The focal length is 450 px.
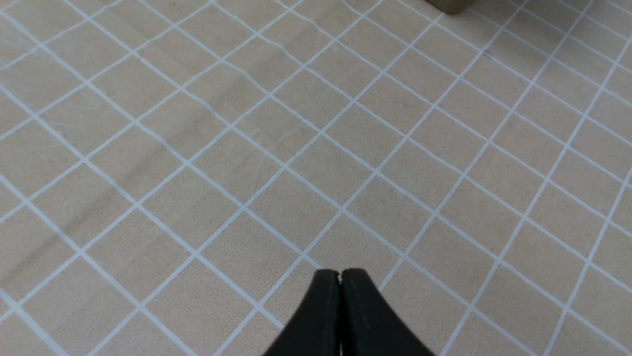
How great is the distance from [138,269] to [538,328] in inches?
9.21

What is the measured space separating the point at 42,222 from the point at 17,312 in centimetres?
5.1

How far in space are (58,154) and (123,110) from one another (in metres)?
0.05

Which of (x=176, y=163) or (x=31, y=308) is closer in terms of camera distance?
(x=31, y=308)

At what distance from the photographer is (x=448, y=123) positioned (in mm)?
333

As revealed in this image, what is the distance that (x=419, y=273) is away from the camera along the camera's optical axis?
0.27 meters

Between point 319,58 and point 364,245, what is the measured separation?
0.511 ft

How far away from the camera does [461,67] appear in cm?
36.3

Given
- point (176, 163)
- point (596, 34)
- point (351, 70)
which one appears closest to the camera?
point (176, 163)

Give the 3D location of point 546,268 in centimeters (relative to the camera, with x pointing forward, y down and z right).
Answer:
(28.6, 5.2, 14.0)

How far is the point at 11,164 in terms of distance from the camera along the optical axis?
0.27 meters

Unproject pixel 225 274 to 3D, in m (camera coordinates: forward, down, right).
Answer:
(0.256, 0.050, -0.057)

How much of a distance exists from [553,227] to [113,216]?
0.28 meters

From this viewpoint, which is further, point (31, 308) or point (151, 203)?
point (151, 203)

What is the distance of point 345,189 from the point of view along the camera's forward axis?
29.4cm

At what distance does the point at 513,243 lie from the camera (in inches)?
11.48

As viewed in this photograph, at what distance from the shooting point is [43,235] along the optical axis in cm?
25.2

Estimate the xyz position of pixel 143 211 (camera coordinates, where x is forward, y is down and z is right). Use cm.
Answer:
(26.7, 1.5, -10.8)

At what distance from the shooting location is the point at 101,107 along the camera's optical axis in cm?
29.8

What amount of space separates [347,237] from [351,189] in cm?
3.5

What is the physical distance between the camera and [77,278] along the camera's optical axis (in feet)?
0.80

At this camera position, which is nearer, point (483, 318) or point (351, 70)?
point (483, 318)

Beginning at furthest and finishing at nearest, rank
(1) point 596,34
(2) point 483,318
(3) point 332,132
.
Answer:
1. (1) point 596,34
2. (3) point 332,132
3. (2) point 483,318
